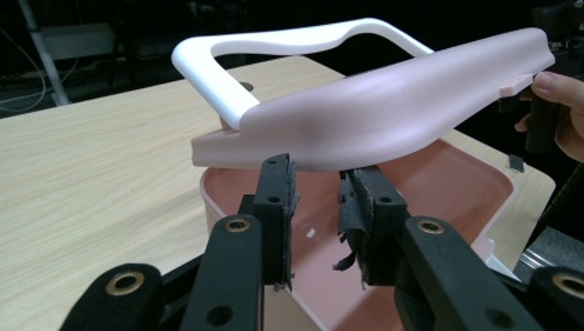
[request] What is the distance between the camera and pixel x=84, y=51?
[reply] Estimated at 147.2 cm.
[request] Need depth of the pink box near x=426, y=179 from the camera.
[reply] That's 29.7 cm.
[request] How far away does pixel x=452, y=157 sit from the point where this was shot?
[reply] 27.4 cm.
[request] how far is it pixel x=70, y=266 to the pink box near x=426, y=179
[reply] I get 34.9 cm.
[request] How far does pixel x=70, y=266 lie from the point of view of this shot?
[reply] The camera is 27.5 cm from pixel x=70, y=266.
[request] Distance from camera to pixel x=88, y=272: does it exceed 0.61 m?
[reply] No.
